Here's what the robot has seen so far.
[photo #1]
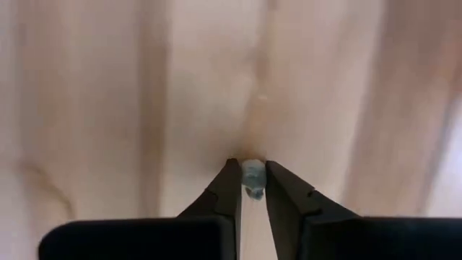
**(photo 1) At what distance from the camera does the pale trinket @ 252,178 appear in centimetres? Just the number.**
9.9

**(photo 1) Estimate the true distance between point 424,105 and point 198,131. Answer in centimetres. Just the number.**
10.2

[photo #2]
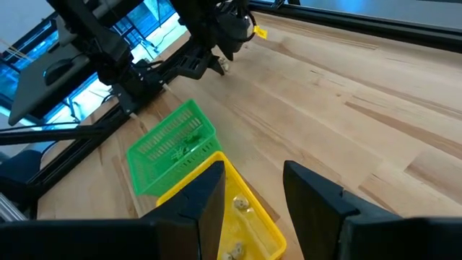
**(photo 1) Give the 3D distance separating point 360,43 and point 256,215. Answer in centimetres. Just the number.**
9.1

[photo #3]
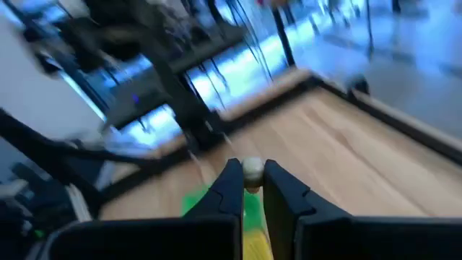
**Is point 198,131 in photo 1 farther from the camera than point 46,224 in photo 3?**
No

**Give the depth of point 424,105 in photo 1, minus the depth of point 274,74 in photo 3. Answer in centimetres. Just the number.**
-269.2

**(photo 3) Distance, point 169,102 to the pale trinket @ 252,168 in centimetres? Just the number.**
54.0

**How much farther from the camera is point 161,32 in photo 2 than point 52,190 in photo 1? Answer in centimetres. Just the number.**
295.3

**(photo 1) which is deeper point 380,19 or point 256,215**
point 256,215

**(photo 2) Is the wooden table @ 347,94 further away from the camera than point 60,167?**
No

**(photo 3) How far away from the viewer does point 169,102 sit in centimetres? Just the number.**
60.0

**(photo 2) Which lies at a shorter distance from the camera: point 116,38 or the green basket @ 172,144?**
green basket @ 172,144

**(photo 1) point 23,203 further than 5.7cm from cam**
Yes

